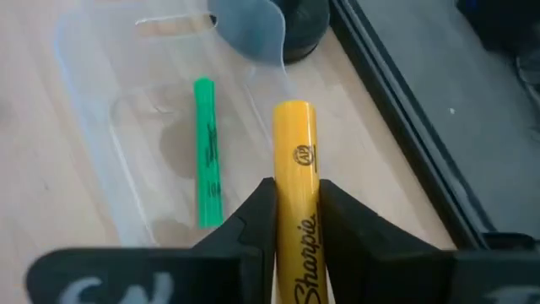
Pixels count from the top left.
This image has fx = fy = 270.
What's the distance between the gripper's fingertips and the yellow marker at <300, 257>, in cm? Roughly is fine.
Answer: Looks like 3 cm.
